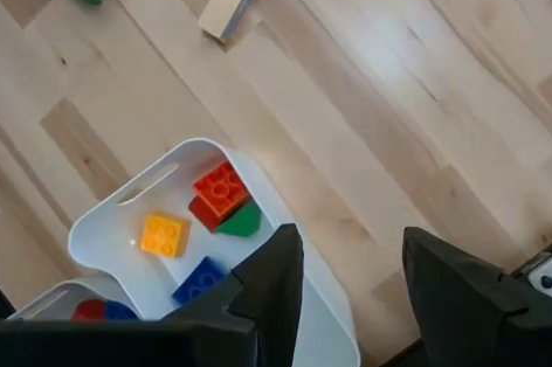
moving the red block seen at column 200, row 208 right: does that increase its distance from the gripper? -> No
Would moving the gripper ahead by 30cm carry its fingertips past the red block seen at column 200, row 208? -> Yes
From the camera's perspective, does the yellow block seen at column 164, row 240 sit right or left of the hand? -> left
